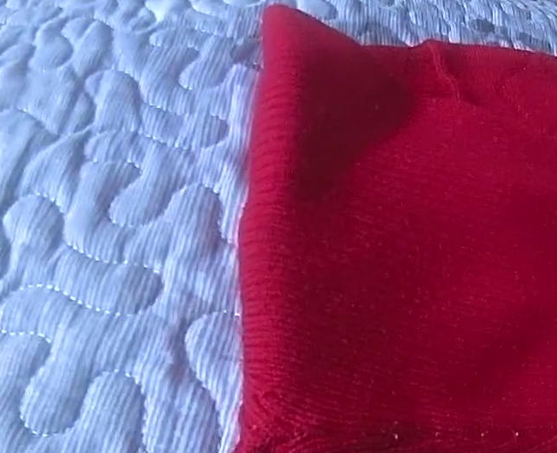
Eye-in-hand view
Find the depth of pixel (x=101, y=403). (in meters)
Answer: approximately 0.118 m
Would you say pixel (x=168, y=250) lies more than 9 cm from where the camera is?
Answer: yes
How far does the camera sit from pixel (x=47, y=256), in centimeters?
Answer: approximately 14.5 cm
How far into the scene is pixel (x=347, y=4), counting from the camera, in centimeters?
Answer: approximately 24.3 cm
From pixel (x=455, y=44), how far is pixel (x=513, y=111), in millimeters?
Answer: approximately 44 mm
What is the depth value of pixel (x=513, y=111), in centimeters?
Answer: approximately 19.9 cm
